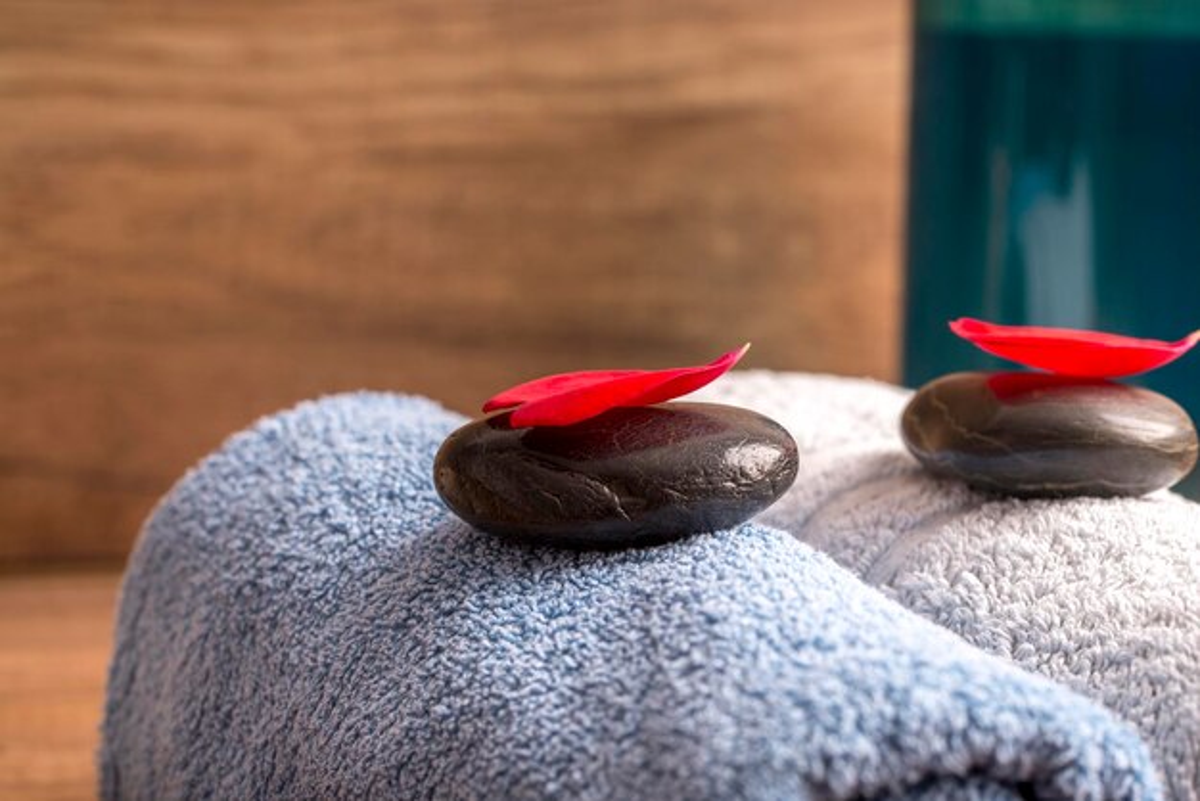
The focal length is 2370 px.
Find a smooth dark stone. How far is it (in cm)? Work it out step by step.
Position in the image: (618, 476)
Endpoints: (438, 487), (794, 464)
Span in pixels = sqrt((794 - 438)**2 + (487 - 464)**2) = 357 px
Physical span ~ 5.8 cm
Distance = focal length * physical span / span in pixels = 2370 * 5.8 / 357 = 38.5 cm
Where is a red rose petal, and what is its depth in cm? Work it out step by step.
Position in the image: (602, 391)
Endpoints: (485, 411), (744, 353)
Span in pixels = sqrt((744 - 485)**2 + (411 - 353)**2) = 265 px
Physical span ~ 4.4 cm
Distance = focal length * physical span / span in pixels = 2370 * 4.4 / 265 = 39.4 cm
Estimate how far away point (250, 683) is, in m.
0.427
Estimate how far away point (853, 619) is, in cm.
35.2
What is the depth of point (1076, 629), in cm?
40.0
